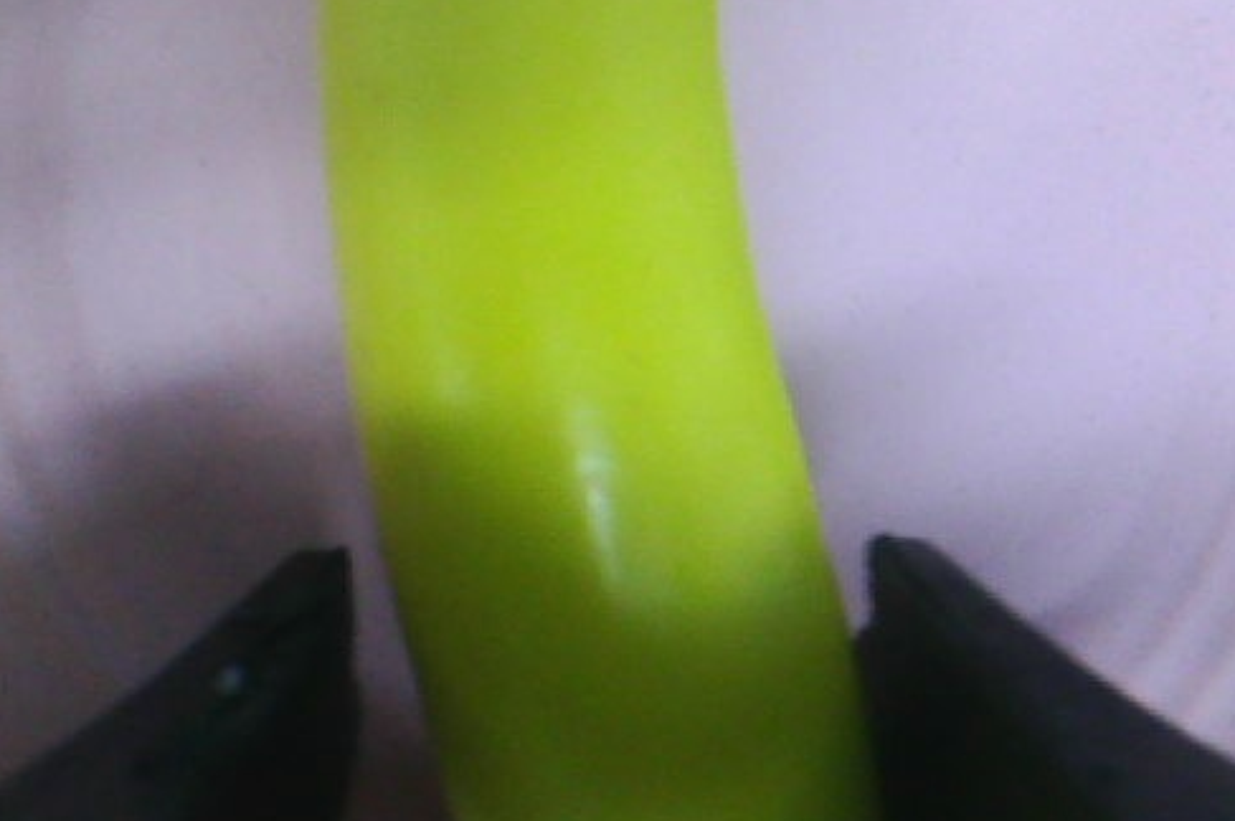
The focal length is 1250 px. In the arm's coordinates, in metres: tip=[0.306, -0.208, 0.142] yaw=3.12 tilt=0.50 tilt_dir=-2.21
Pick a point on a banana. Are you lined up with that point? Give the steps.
Banana: pixel (554, 343)
Spot straight below the gripper: (598, 694)
Error right in the image ≈ -0.012 m
Error up in the image ≈ 0.032 m
Image right, in the arm's axes = (cos(yaw), sin(yaw)) = (cos(3.12), sin(3.12)) = (-1.000, 0.022)
Image up, in the arm's axes = (-sin(yaw), cos(yaw)) = (-0.022, -1.000)
Move = error right × image right + error up × image up = -0.012 × (-1.000, 0.022) + 0.032 × (-0.022, -1.000) = (0.011, -0.032) m
New position = tip + move = (0.306, -0.208) + (0.011, -0.032) = (0.317, -0.240) m
Length of the move = √(0.011² + (-0.032)²) = 0.034 m
Lined up (within 0.02 m)? 0.034 ≥ 0.02, so no
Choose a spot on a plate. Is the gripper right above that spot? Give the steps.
Plate: pixel (1058, 163)
Spot straight below the gripper: (598, 694)
Error right in the image ≈ 0.062 m
Error up in the image ≈ 0.058 m
Image right, in the arm's axes = (cos(yaw), sin(yaw)) = (cos(3.12), sin(3.12)) = (-1.000, 0.022)
Image up, in the arm's axes = (-sin(yaw), cos(yaw)) = (-0.022, -1.000)
Move = error right × image right + error up × image up = 0.062 × (-1.000, 0.022) + 0.058 × (-0.022, -1.000) = (-0.063, -0.057) m
New position = tip + move = (0.306, -0.208) + (-0.063, -0.057) = (0.243, -0.265) m
Length of the move = √((-0.063)² + (-0.057)²) = 0.085 m
Lined up (within 0.02 m)? 0.085 ≥ 0.02, so no
